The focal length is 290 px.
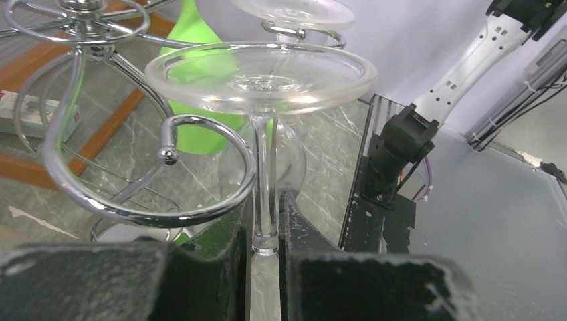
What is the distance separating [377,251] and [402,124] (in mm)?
217

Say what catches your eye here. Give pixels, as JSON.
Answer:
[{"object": "clear wine glass", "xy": [261, 76]}]

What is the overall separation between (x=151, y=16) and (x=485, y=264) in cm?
88.3

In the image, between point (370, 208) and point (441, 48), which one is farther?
point (441, 48)

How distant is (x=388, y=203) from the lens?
21.22 inches

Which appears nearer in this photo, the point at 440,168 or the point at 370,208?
the point at 370,208

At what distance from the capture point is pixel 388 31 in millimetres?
695

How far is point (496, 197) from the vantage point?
653 mm

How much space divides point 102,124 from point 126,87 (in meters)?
0.11

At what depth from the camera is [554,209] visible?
685 mm

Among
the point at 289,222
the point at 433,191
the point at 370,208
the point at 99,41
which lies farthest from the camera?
the point at 433,191

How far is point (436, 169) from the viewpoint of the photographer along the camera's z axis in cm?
65.9

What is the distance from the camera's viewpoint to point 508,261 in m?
0.54

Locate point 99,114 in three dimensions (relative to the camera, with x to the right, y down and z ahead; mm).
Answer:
(-324, -85, 505)

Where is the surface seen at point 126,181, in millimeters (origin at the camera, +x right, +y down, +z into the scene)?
(-237, 29, 437)

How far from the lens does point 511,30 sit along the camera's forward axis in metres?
0.43

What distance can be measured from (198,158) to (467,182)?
59.6cm

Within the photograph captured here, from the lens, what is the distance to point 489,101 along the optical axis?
28.50 inches
